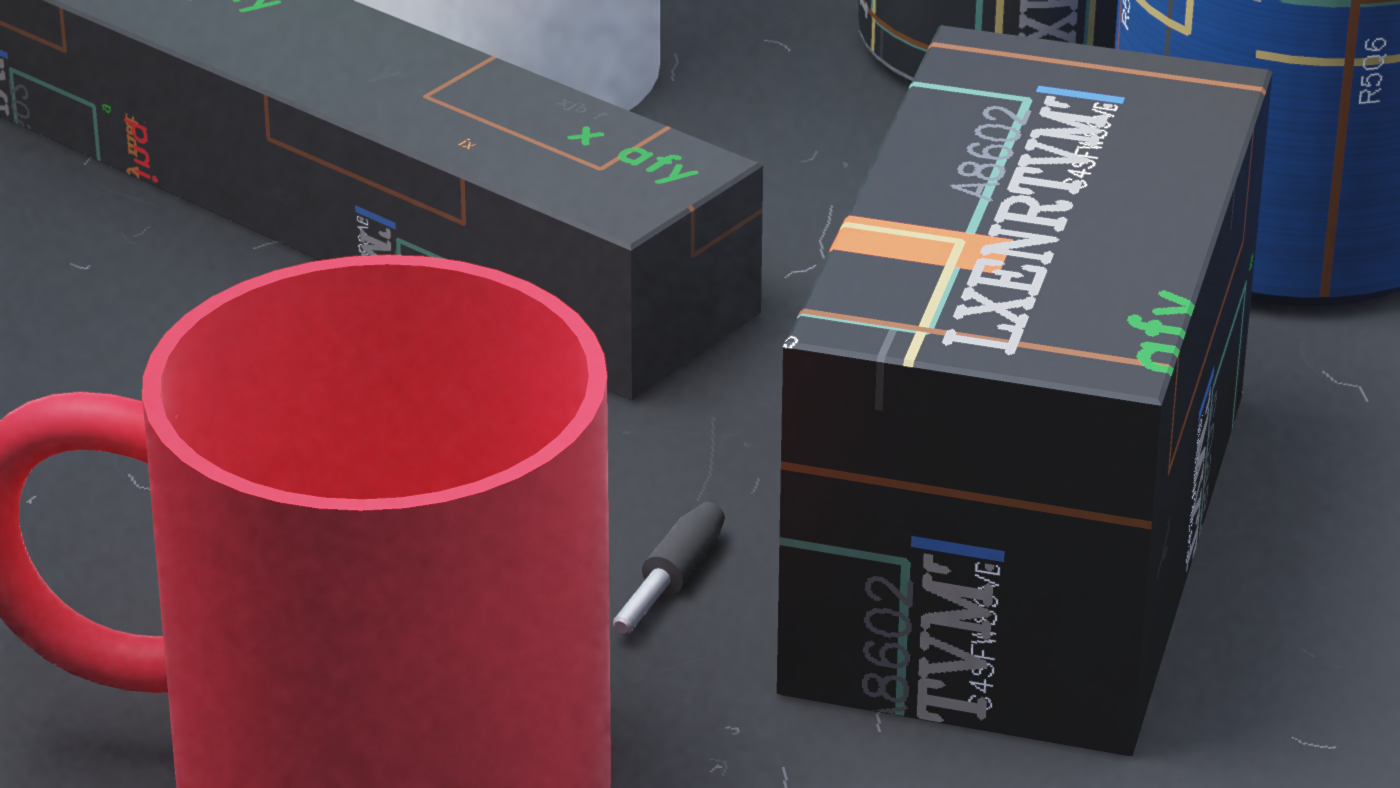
**Distance of the surface at 997,347 from the lens?**
69.2 cm

**Distance of the plug located at 673,562 from the lens?**
75.7 cm

**Distance of the box located at 1019,388 from the lens?**
68.5 cm

